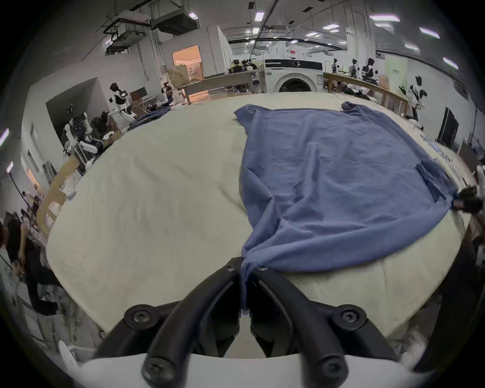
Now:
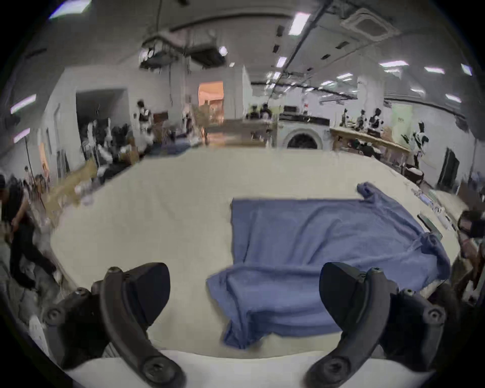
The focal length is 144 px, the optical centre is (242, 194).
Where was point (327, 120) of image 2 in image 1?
[319, 64]
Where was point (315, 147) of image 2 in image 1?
[309, 90]
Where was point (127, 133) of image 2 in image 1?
[107, 120]
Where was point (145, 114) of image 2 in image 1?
[121, 95]
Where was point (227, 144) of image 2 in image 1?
[212, 99]
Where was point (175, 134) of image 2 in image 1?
[156, 106]
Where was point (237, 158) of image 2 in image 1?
[224, 105]
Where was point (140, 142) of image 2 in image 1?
[122, 124]
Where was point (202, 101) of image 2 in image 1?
[179, 68]
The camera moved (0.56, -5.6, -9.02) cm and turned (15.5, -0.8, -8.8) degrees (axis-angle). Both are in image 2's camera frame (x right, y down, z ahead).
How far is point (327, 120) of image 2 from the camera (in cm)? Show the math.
Match in image 1: (319, 64)
Lens distortion: too large to triangulate
Depth ≈ 121.9 cm
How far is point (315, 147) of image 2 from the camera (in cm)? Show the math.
Match in image 1: (309, 90)
Lens distortion: too large to triangulate
Depth ≈ 141.7 cm
